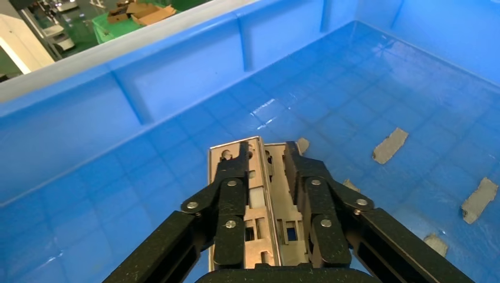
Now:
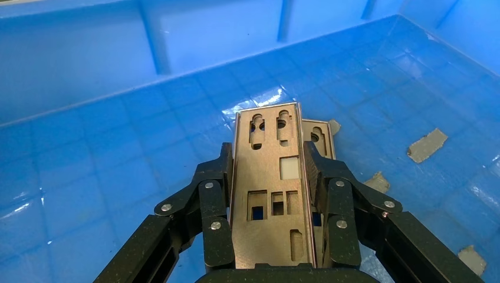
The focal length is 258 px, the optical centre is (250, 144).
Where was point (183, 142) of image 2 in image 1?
[172, 183]
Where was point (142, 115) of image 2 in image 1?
[133, 165]
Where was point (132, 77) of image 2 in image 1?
[119, 133]
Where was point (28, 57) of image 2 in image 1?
[29, 139]
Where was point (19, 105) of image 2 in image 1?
[28, 178]
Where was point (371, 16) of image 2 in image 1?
[329, 27]
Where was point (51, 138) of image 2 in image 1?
[58, 201]
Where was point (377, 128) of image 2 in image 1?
[343, 137]
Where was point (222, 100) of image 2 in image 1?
[202, 137]
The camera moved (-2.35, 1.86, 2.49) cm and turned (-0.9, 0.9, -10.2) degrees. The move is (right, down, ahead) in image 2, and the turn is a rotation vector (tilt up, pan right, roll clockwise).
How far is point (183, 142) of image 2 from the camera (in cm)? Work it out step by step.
Match in image 1: (172, 183)
Lens distortion: small
Without the rotation = (172, 183) rotated by (0.9, -0.9, 10.2) degrees = (162, 164)
Parallax in y = 164 − 142 = 22 px
Pixels from centre = 164 − 144 = 20 px
Depth = (focal length × move down − pixels from centre × move ahead) / parallax = (258 × 1.86 − 20 × 2.49) / 22 = (479.88 − 49.8) / 22 = 430.08 / 22 = 19.5 cm
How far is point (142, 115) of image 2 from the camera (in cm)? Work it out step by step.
Match in image 1: (133, 165)
Lens distortion: small
Without the rotation = (133, 165) rotated by (0.9, -0.9, 10.2) degrees = (127, 140)
Parallax in y = 140 − 115 = 25 px
Pixels from centre = 140 − 144 = -4 px
Depth = (focal length × move down − pixels from centre × move ahead) / parallax = (258 × 1.86 − (-4) × 2.49) / 25 = (479.88 − (-9.96)) / 25 = 489.84 / 25 = 19.6 cm
